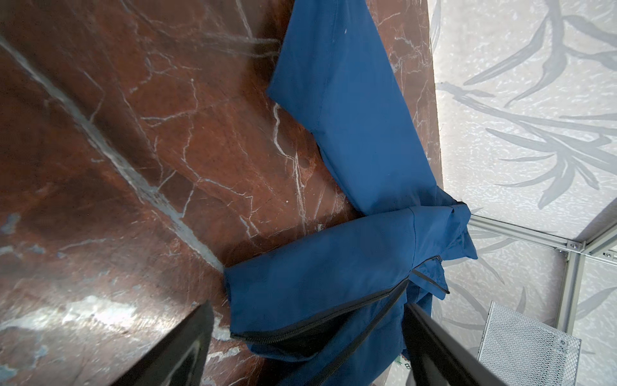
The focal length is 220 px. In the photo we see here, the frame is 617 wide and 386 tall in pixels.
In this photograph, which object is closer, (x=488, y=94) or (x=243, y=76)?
(x=243, y=76)

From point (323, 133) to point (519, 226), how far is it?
3.156 ft

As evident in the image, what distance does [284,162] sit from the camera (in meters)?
0.19

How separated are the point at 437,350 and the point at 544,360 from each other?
0.91 metres

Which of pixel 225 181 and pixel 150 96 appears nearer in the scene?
pixel 150 96

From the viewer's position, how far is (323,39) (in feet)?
0.51

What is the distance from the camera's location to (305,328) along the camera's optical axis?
183 mm

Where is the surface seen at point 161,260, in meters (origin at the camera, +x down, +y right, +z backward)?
(0.039, -0.090, -0.133)

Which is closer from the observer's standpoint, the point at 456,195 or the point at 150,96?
the point at 150,96

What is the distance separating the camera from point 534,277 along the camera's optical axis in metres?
0.71

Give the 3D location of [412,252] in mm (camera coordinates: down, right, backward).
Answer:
(83, 157, -323)

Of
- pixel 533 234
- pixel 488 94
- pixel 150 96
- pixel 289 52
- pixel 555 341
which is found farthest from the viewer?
pixel 533 234

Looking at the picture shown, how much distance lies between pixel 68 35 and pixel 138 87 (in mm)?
26

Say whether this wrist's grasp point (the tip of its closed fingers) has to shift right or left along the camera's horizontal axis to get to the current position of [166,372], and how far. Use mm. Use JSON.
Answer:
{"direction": "left", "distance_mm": 42}

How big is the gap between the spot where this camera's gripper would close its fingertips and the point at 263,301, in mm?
80

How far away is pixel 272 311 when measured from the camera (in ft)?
0.55

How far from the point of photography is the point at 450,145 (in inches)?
23.84

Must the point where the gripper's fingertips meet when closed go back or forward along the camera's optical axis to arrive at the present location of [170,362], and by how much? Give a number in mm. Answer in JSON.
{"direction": "back", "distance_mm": 27}

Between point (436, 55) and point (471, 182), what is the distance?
44.6cm

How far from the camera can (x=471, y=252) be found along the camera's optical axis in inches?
19.64

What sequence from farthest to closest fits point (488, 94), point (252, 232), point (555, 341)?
point (555, 341) → point (488, 94) → point (252, 232)

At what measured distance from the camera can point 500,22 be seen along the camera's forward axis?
1.117 feet

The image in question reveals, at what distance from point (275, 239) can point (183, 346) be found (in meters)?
0.13

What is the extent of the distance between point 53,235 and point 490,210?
1.03 meters

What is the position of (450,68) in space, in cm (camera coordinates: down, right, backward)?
(-23.1, 28.7, -43.4)

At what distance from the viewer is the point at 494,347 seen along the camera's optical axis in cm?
68.1

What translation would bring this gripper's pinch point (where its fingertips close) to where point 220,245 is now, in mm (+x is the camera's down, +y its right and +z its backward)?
(-14, -64, -67)
